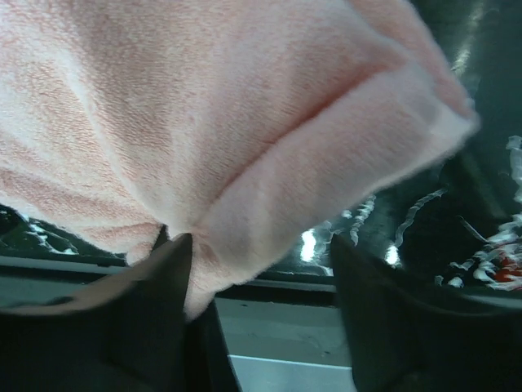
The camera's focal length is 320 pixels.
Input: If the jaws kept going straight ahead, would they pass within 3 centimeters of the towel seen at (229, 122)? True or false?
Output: False.
